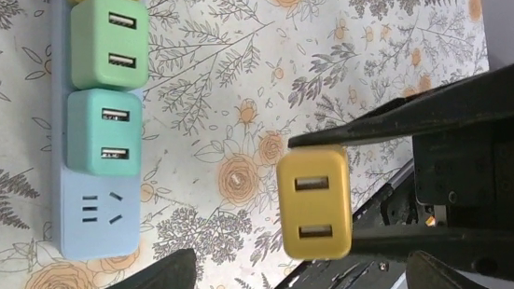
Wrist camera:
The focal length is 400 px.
**Question:** To swap the places of the yellow plug located at (314,167) and the teal plug located at (105,111), which way in the image must the yellow plug located at (314,167) move, right or left?
**Answer:** left

**Question:** In 'from the camera, the yellow plug located at (314,167) is on the ___ of the teal plug located at (105,111)', which option is correct, left or right?
**Answer:** right

